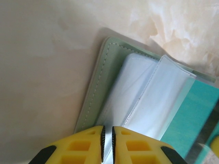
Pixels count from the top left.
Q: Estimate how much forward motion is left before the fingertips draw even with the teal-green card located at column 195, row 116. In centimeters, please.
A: The teal-green card located at column 195, row 116 is 3.3 centimeters ahead.
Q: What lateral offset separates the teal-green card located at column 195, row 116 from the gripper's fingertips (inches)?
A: 3.3 inches right, approximately.
